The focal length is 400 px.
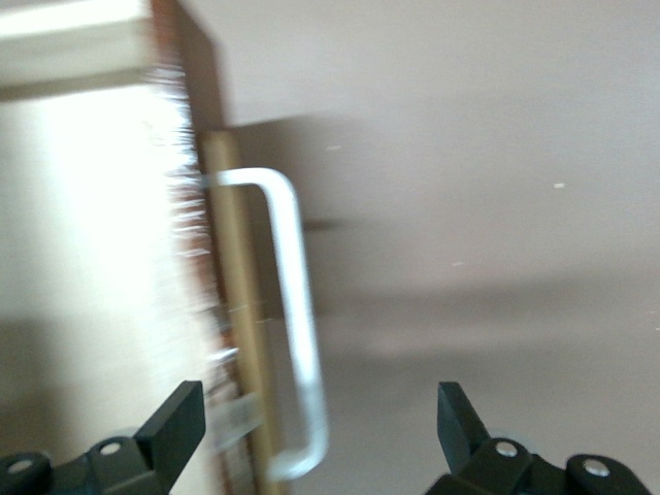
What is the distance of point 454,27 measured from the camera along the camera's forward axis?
0.319 metres

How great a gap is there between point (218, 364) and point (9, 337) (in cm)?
17.0

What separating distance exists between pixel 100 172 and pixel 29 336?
120mm

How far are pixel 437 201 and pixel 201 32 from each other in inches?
8.43

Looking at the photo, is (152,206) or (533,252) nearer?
(152,206)

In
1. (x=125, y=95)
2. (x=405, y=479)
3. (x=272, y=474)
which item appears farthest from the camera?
(x=405, y=479)

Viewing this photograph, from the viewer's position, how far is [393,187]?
34.0cm

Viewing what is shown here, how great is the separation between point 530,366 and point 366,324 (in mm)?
147

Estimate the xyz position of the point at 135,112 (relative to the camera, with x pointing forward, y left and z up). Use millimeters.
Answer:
(231, 115, 81)

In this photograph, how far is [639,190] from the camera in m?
0.319

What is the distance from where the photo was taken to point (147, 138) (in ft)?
0.761

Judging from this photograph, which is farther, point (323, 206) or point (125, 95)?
point (323, 206)

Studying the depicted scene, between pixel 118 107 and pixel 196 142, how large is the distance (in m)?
0.079

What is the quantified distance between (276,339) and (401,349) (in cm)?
11.4

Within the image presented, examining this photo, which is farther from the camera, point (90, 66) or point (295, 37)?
point (295, 37)

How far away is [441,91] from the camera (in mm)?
326

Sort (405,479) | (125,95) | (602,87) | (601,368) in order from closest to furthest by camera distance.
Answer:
(125,95), (602,87), (601,368), (405,479)

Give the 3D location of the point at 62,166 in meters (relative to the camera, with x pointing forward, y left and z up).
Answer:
(0.240, 0.164, 0.052)

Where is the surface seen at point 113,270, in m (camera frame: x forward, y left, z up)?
(0.246, 0.136, -0.012)

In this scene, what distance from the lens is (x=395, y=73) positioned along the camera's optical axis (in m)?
0.328

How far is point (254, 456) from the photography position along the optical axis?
0.659ft

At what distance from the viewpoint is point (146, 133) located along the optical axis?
231mm

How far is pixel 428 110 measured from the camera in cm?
32.9
